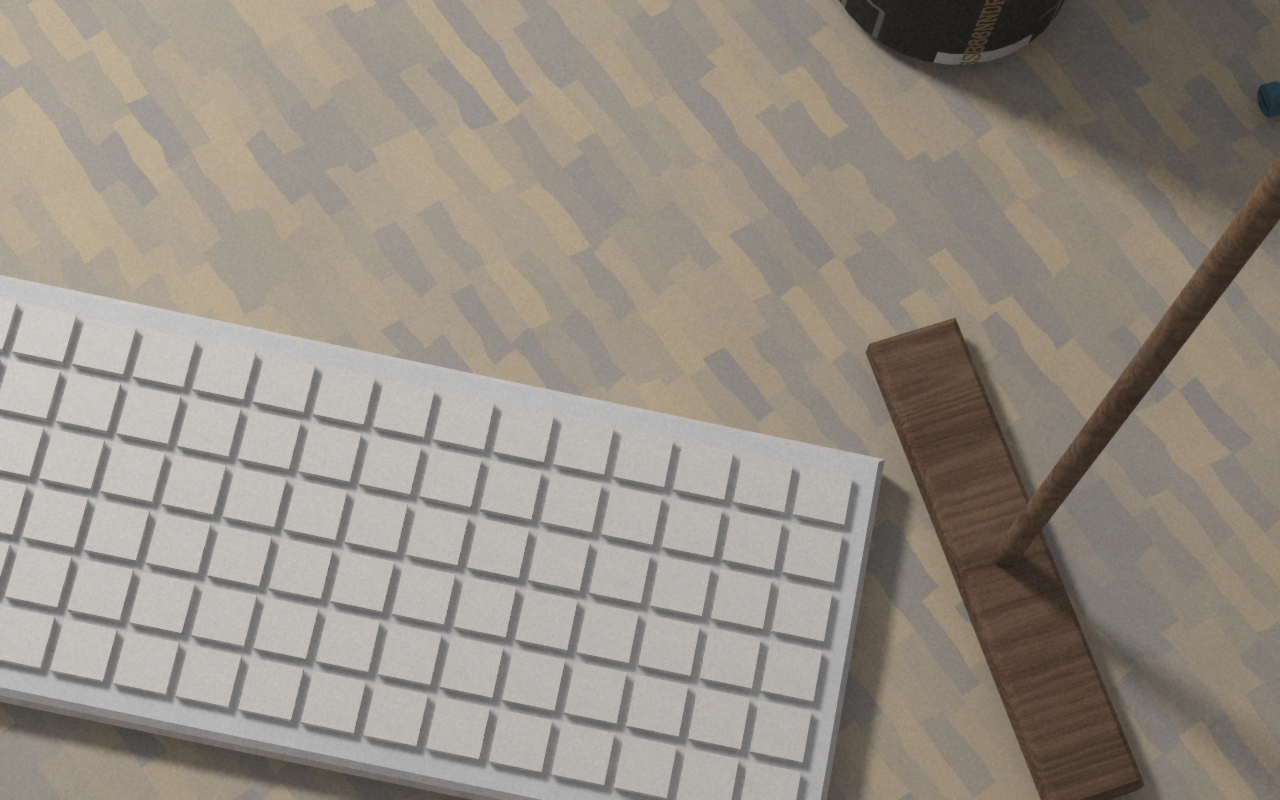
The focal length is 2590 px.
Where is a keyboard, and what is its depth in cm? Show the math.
Location: (414, 564)
Edge pixels: (363, 776), (448, 368)
Apparent span = sqrt((448 - 363)**2 + (776 - 368)**2) = 417 px
Real span ~ 13.1 cm
Distance from the camera = focal length * real span / apparent span = 2590 * 13.1 / 417 = 81.4 cm
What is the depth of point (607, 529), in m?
0.80
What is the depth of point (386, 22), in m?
0.87
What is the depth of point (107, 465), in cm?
79.1
